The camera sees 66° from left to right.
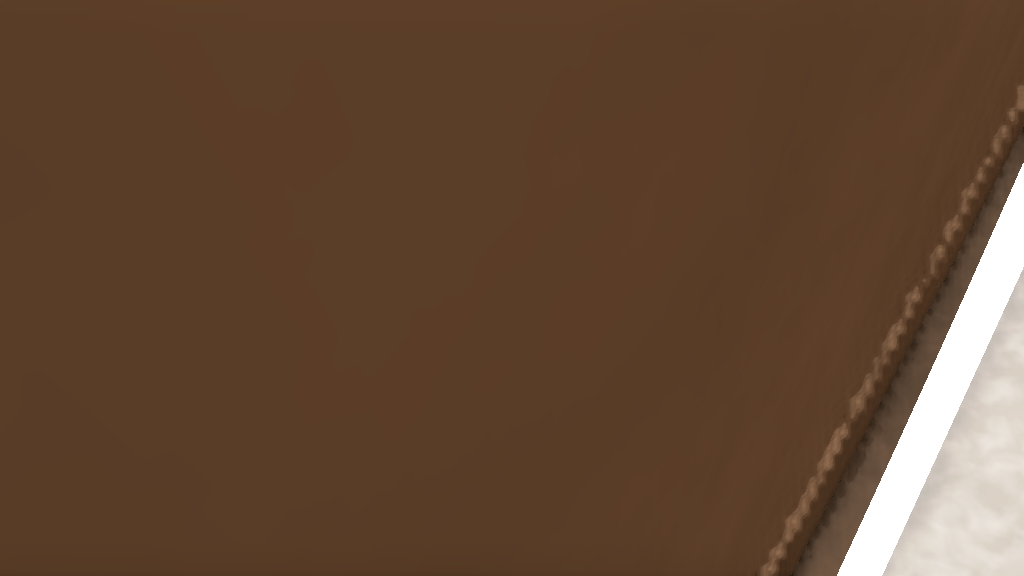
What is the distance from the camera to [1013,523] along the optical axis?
3.577ft

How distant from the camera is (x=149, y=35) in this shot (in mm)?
103

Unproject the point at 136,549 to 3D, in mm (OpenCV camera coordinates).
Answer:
(-64, 44, 133)

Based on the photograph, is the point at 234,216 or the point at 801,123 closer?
the point at 234,216

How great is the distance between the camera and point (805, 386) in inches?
24.23

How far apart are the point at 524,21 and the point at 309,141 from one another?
0.193ft

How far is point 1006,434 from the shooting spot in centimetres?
117.2

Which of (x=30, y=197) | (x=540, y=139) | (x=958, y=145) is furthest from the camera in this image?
(x=958, y=145)

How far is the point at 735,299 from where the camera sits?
368 millimetres

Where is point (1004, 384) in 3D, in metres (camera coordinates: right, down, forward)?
(0.766, 0.150, 1.223)

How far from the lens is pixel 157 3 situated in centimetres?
10.2

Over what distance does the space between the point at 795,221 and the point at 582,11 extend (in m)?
0.260

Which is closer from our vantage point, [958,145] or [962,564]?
[958,145]

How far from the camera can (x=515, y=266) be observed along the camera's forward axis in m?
0.198

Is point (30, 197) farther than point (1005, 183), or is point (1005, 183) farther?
point (1005, 183)

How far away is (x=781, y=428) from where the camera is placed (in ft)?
1.962

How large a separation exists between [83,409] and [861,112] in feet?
1.386

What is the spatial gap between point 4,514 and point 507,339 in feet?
0.399

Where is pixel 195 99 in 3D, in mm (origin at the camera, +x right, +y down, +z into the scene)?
(-45, -27, 111)

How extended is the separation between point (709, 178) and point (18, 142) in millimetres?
231

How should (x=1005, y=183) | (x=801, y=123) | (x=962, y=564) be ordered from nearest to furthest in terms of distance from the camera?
(x=801, y=123) → (x=962, y=564) → (x=1005, y=183)

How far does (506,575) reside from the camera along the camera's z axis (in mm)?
268

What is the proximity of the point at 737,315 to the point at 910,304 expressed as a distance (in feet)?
2.582
